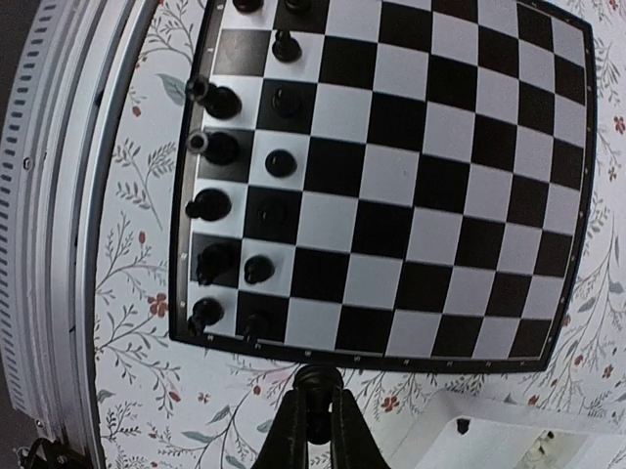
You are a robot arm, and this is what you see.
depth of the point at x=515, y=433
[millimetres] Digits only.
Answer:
222
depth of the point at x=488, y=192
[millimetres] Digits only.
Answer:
184
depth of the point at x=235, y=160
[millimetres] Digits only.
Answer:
184
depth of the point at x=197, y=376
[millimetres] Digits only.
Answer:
223
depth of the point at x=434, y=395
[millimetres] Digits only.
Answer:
221
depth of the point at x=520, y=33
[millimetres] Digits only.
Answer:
168
